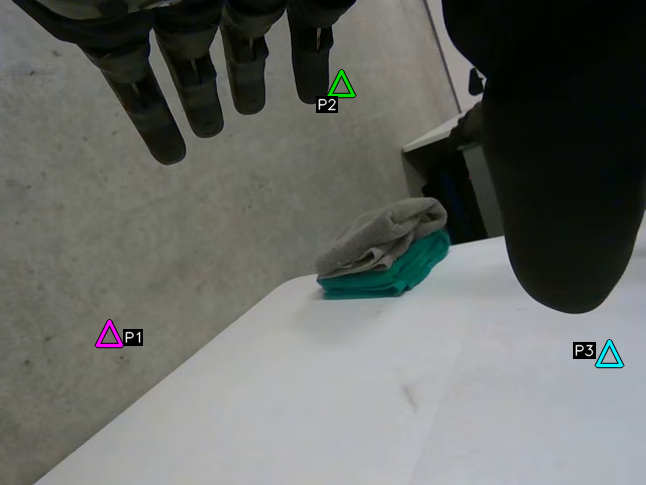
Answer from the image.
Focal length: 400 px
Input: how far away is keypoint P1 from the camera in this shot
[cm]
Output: About 66.8 cm.
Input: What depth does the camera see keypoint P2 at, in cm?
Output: About 145.4 cm.
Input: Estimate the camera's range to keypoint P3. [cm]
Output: About 35.1 cm.
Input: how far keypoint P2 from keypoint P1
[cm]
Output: About 116.6 cm.
